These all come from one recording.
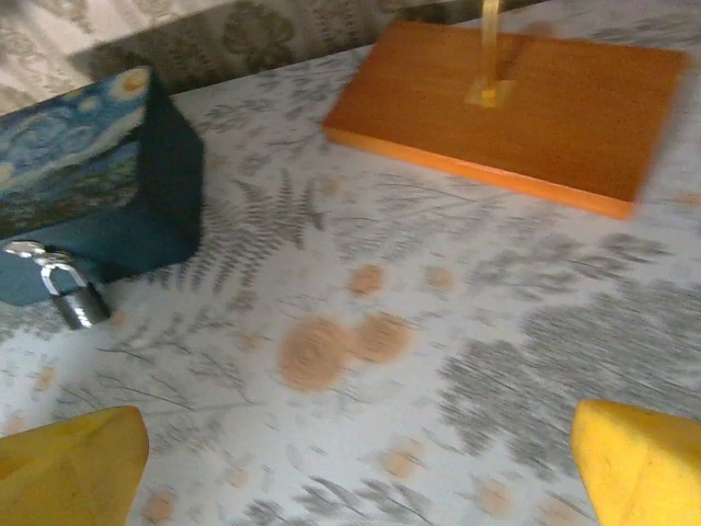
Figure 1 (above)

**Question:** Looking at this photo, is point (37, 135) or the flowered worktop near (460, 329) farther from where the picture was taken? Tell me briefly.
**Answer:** Point (37, 135), by depth.

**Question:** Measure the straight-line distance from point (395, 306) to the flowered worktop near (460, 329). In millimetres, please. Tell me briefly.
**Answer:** Around 40 mm.

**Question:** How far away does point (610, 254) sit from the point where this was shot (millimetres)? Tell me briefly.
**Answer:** Looks like 238 mm.

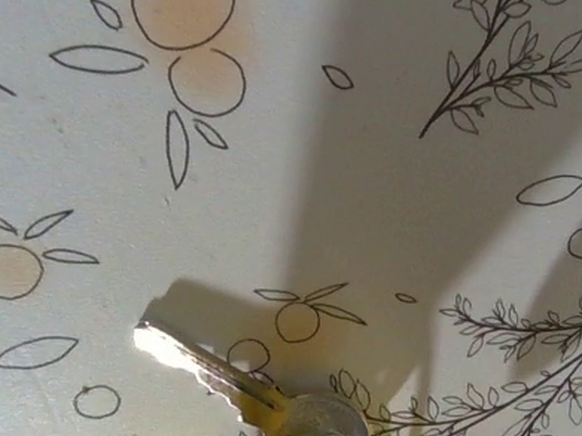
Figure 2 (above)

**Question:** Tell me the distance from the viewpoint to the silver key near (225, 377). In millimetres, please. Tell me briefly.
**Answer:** Estimated at 88 mm.

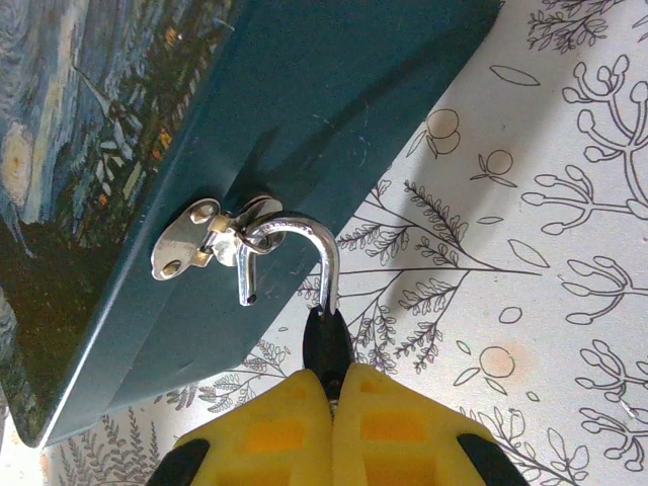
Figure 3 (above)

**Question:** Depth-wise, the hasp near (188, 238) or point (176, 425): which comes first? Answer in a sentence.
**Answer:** The hasp near (188, 238) is closer to the camera.

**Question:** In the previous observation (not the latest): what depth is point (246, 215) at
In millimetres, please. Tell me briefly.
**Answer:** About 83 mm.

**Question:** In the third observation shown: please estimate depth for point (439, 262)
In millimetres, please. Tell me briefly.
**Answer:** Roughly 117 mm.

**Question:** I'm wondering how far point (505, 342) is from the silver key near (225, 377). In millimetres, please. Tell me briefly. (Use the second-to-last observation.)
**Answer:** Estimated: 45 mm.

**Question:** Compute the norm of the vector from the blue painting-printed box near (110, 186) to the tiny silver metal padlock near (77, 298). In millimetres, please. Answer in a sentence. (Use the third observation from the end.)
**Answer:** That's roughly 89 mm.

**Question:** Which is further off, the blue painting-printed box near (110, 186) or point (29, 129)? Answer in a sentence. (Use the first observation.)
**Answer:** It would be point (29, 129).

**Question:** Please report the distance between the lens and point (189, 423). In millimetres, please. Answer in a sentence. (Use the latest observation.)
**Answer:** I'd say 189 mm.

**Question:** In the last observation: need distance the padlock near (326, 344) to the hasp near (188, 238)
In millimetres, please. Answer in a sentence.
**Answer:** That's roughly 42 mm.

